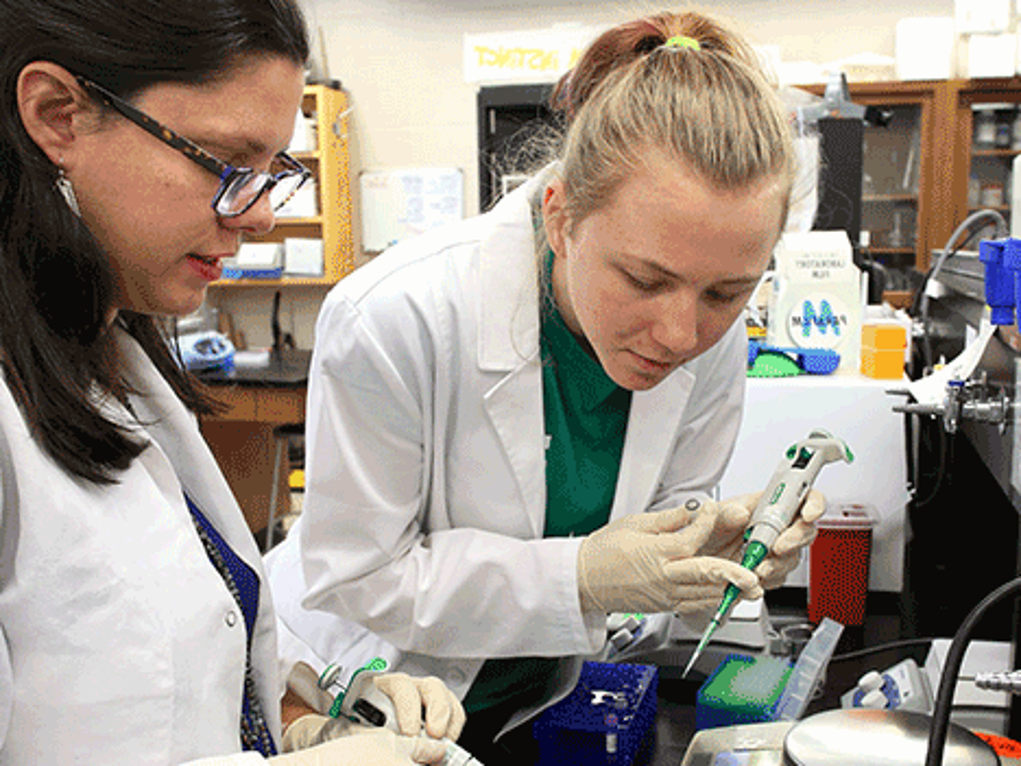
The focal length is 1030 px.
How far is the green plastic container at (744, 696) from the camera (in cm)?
118.7
